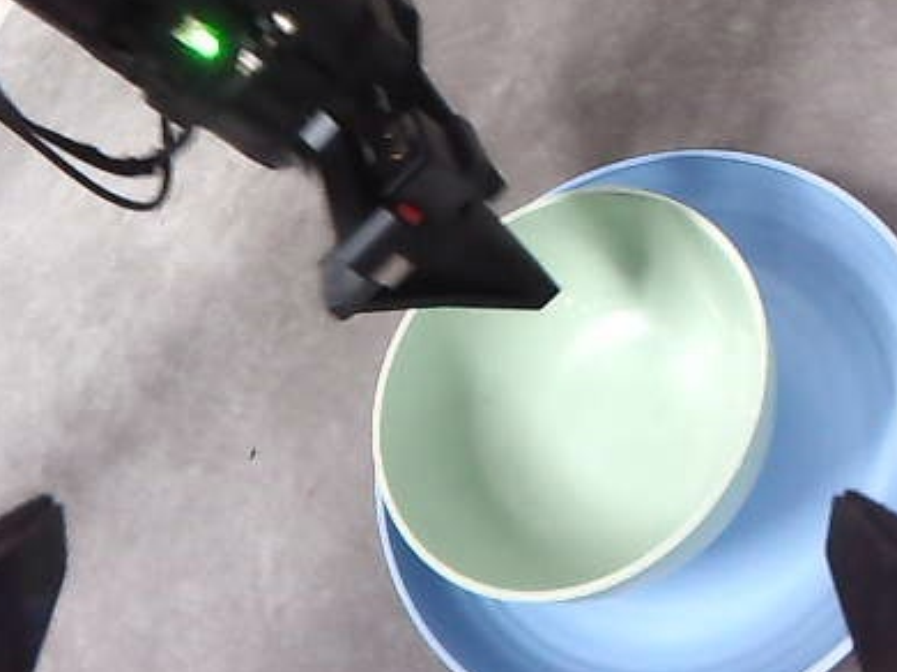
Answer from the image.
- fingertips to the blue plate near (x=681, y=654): right 7.1 cm, down 14.9 cm and forward 14.9 cm
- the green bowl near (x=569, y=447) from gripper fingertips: 24.9 cm
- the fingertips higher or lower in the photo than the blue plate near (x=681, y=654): higher
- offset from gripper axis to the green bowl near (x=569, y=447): right 4.3 cm and down 11.7 cm
